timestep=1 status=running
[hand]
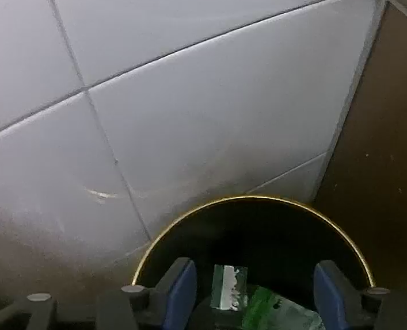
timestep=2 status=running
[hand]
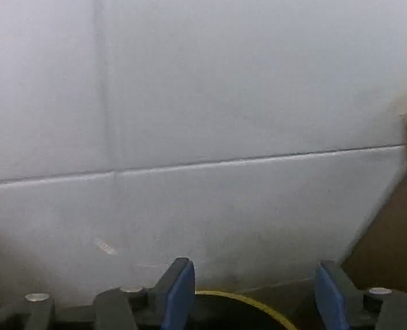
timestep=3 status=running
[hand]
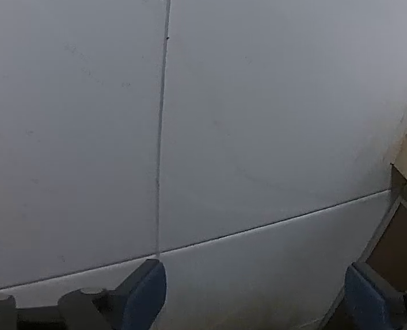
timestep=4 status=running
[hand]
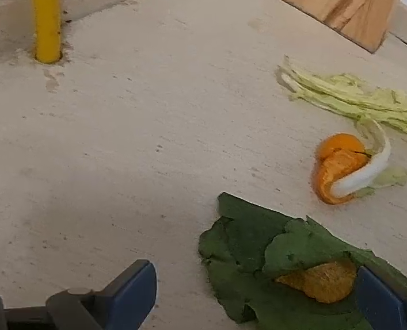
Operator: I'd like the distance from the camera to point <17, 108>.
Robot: Measured from the camera, point <17, 108> is 26.2 centimetres away.
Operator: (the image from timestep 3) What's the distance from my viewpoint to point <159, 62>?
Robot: The scene depth at point <159, 62> is 19.9 centimetres.
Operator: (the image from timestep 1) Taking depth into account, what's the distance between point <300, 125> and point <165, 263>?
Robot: From point <300, 125> to point <165, 263> it is 19.5 centimetres.
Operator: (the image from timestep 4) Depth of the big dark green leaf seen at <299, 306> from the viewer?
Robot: The z-distance from the camera to the big dark green leaf seen at <299, 306> is 20.9 centimetres.
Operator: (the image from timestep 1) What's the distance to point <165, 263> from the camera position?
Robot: The photo places point <165, 263> at a depth of 43.2 centimetres.
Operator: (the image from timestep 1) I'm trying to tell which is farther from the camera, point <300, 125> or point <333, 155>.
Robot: Of point <300, 125> and point <333, 155>, the one sitting further away is point <333, 155>.
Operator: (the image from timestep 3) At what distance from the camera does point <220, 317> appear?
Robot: The distance between the camera and point <220, 317> comes out to 39.7 centimetres.
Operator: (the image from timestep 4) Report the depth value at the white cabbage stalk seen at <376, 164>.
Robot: Seen from the camera, the white cabbage stalk seen at <376, 164> lies at a depth of 27.6 centimetres.
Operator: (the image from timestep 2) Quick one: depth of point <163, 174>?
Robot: The z-distance from the camera to point <163, 174> is 29.9 centimetres.
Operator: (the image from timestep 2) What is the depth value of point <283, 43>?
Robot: The z-distance from the camera to point <283, 43> is 22.7 centimetres.
